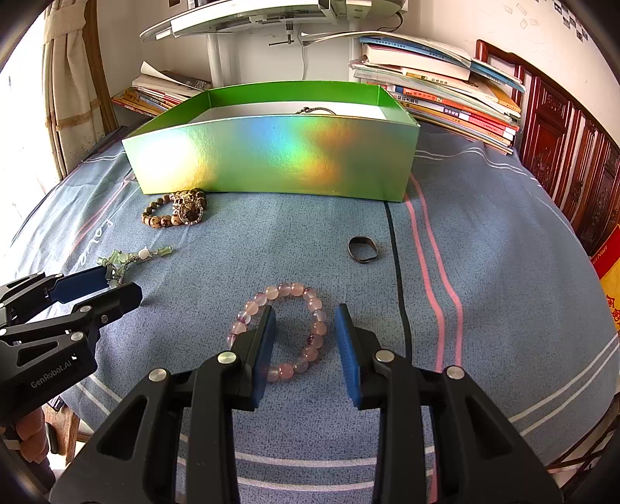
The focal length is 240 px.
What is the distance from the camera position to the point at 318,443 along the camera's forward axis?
0.277ft

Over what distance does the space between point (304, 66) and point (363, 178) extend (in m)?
0.515

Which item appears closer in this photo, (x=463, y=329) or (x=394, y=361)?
(x=394, y=361)

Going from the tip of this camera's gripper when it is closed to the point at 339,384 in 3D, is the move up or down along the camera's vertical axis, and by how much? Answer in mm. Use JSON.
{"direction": "down", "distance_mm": 29}

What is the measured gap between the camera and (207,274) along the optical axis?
0.152 meters

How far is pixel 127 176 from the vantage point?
0.263 meters

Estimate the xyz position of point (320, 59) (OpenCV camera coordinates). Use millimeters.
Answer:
(36, -487, 462)

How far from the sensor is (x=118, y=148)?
0.377 meters

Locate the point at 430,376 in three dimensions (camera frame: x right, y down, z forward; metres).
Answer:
(0.044, 0.044, 0.068)

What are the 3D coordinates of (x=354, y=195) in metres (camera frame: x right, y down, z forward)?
(0.041, -0.048, 0.198)

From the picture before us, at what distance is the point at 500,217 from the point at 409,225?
121 mm

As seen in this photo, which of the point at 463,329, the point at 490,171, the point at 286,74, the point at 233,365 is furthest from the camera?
the point at 286,74

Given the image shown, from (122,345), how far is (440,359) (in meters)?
0.195

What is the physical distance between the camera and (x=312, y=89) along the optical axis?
29.3 cm

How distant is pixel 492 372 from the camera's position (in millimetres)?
96

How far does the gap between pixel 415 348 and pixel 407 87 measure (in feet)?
1.232

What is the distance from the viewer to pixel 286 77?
512 mm

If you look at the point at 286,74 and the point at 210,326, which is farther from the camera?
the point at 286,74

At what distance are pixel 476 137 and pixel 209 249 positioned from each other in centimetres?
45.4

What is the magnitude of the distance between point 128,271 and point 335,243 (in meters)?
0.167

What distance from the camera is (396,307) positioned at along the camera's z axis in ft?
0.435

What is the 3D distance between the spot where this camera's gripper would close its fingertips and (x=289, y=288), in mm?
22

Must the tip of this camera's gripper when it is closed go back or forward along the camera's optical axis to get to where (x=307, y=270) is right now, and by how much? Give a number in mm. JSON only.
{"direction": "forward", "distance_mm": 24}

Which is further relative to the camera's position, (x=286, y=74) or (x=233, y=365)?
(x=286, y=74)

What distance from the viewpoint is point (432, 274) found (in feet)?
0.481

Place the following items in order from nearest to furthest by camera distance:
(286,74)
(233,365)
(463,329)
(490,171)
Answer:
(233,365) → (463,329) → (490,171) → (286,74)

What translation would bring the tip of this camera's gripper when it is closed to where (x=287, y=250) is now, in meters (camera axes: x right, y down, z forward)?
(-0.014, -0.037, 0.036)
